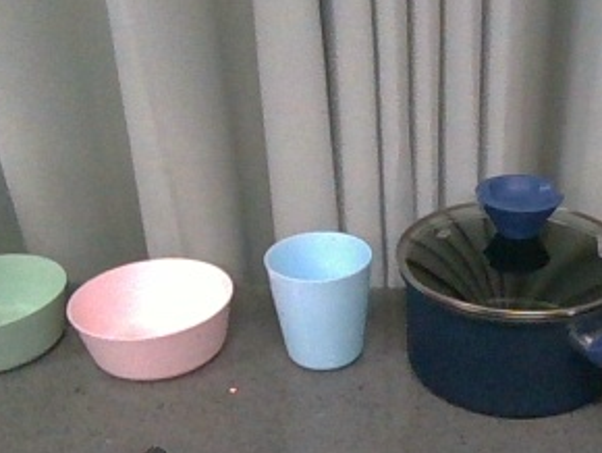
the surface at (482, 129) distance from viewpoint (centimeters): 65.0
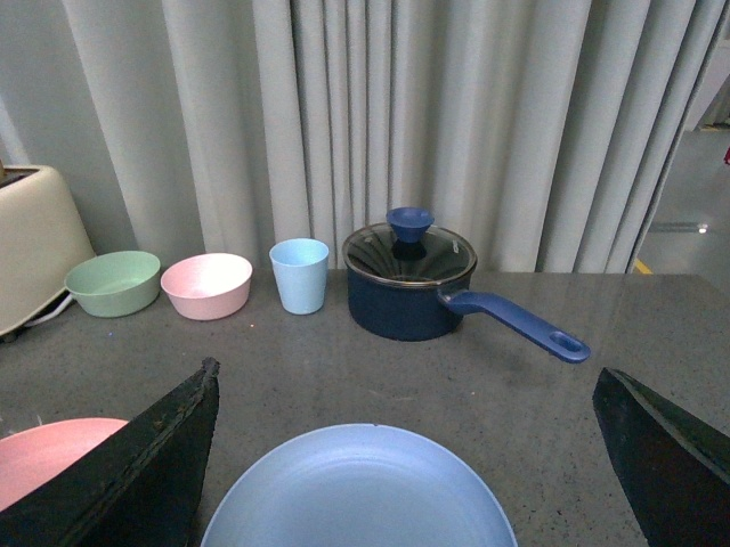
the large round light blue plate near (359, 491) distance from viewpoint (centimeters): 37.3
